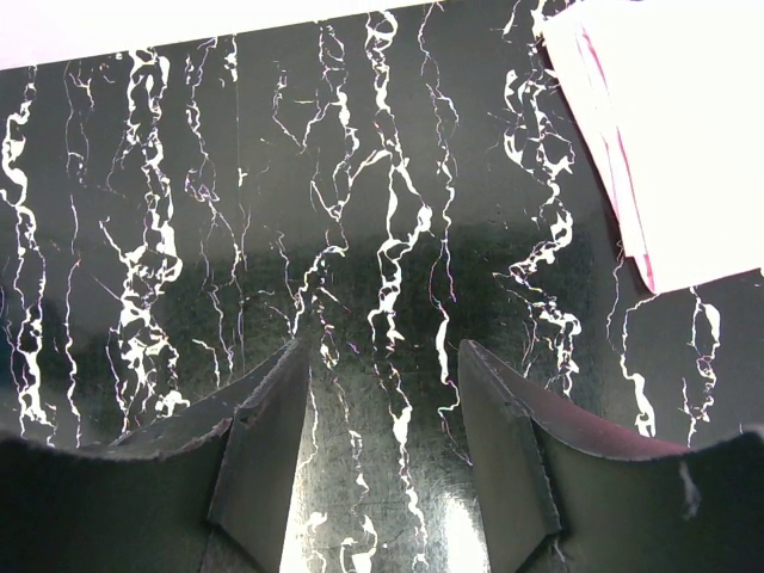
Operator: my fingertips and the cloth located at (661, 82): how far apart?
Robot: 33.4cm
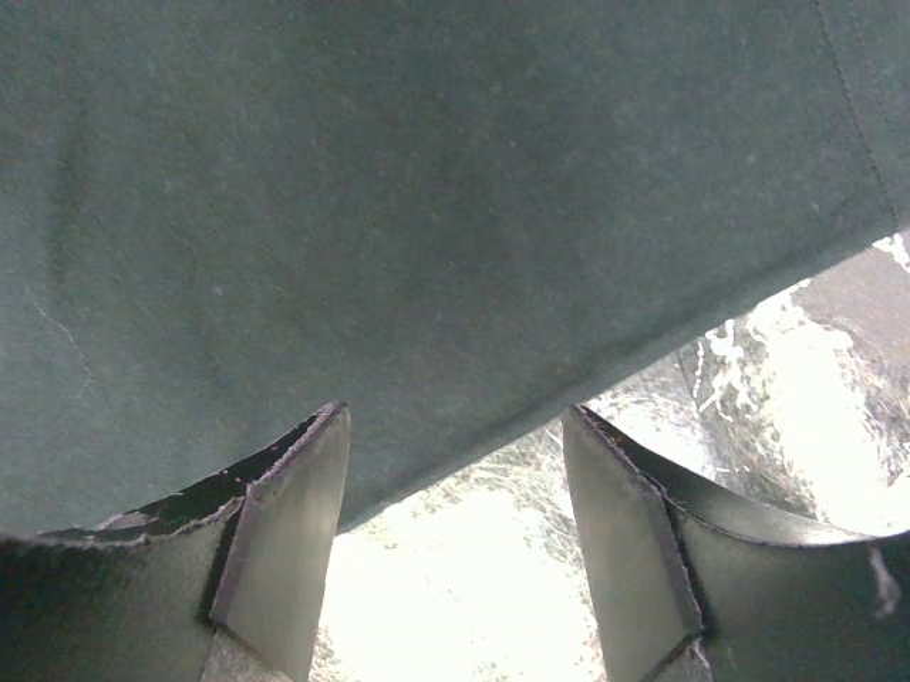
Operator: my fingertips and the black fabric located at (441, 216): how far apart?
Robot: 5.5cm
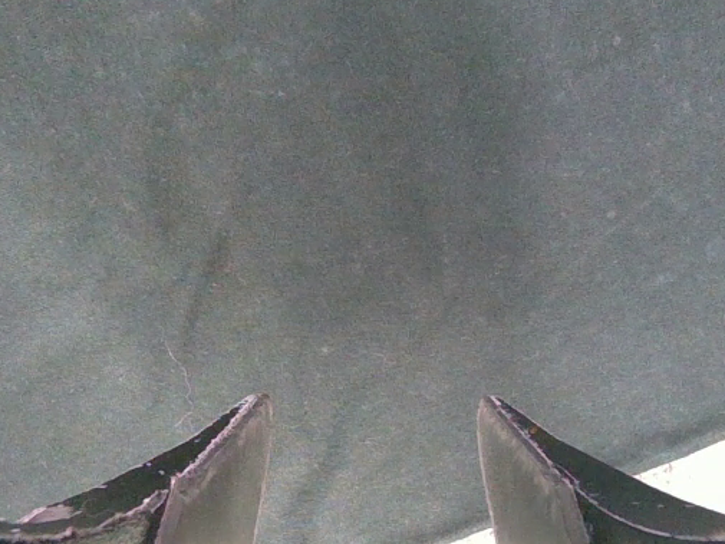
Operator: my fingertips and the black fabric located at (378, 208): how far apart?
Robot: 5.6cm
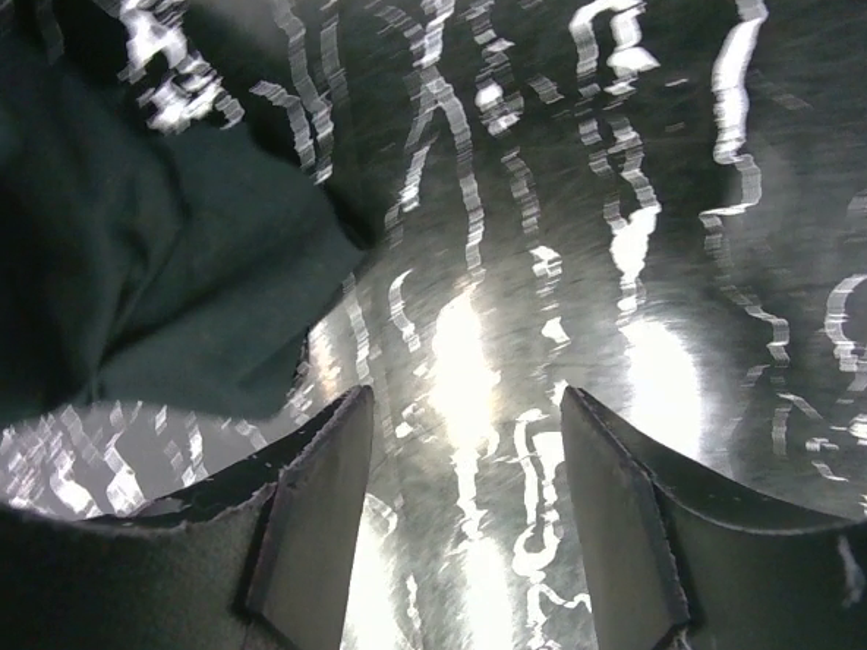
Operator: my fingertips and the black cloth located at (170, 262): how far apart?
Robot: 21.6cm
